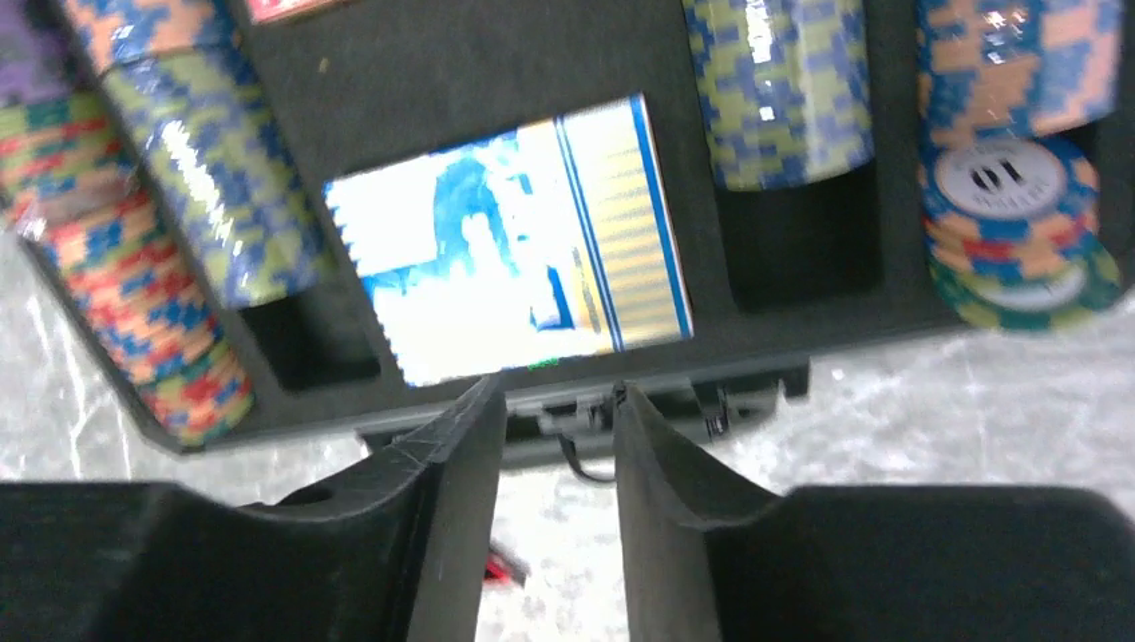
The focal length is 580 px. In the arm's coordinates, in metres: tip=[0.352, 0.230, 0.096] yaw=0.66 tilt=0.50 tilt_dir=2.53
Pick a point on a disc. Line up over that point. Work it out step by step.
Disc: at (1054, 304)
Going straight down, the gripper lands at: (571, 351)
Offset right in the picture: about 0.121 m
Offset up in the picture: about 0.022 m
Picture right, in the arm's axes = (cos(yaw), sin(yaw)) = (cos(0.66), sin(0.66)) = (0.790, 0.613)
Picture up, in the arm's axes = (-sin(yaw), cos(yaw)) = (-0.613, 0.790)
Move = offset right * picture right + offset up * picture up = 0.121 * (0.790, 0.613) + 0.022 * (-0.613, 0.790) = (0.082, 0.092) m
Target = tip + move = (0.352, 0.230) + (0.082, 0.092) = (0.434, 0.322) m
Length of the move = sqrt(0.082^2 + 0.092^2) = 0.123 m
Lined up before moving (within 0.02 m)? 0.123 >= 0.02, so no
